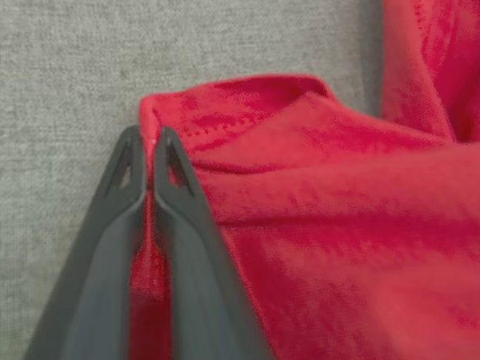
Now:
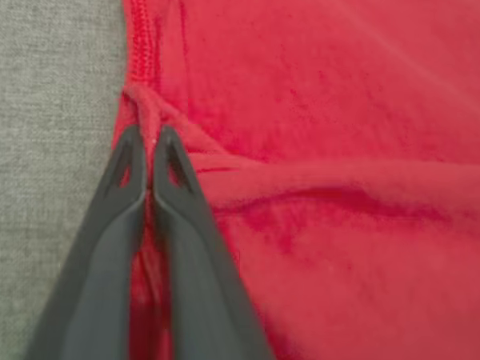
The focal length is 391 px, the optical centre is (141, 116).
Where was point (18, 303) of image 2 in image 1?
out of view
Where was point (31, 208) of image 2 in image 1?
out of view
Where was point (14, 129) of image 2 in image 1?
out of view
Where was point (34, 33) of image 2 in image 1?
out of view
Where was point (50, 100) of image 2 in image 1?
out of view
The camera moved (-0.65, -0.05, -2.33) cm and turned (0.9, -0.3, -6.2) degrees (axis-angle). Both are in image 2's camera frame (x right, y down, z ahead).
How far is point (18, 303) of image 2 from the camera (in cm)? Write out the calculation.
In image 1: out of view, so can't triangulate
Estimated depth ≈ 9.1 cm
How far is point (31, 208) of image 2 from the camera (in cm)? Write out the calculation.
In image 1: out of view, so can't triangulate
Estimated depth ≈ 10.1 cm
